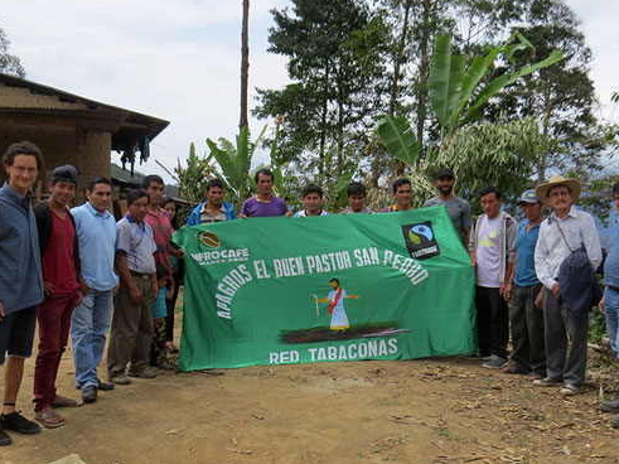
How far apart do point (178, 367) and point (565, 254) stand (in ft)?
11.6

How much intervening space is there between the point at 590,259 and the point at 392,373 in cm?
193

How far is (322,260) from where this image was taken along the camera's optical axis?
219 inches

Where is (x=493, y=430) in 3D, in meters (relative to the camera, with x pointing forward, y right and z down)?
(3.67, 1.21, 1.30)

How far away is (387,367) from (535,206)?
199 centimetres

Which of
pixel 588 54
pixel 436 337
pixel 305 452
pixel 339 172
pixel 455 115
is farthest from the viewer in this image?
pixel 588 54

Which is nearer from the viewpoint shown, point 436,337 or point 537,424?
point 537,424

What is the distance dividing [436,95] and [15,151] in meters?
8.34

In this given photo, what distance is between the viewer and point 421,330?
5505 mm

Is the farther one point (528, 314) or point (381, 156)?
point (381, 156)

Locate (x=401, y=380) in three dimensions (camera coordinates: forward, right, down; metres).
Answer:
(4.84, 0.79, 1.28)

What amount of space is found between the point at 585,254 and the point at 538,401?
121 centimetres

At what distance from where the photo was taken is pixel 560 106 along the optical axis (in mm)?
23445

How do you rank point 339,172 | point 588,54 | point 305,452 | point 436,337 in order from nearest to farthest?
point 305,452, point 436,337, point 339,172, point 588,54

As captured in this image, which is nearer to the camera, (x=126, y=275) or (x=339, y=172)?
(x=126, y=275)

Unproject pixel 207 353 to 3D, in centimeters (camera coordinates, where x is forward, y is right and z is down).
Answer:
(525, -94, 112)

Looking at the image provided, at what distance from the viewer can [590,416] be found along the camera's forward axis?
12.9 feet

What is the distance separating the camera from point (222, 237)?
543 cm

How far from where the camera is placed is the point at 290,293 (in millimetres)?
5468

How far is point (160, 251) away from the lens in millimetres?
5207

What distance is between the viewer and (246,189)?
505 inches

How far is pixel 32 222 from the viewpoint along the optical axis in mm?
3547

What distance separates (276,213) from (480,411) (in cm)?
302
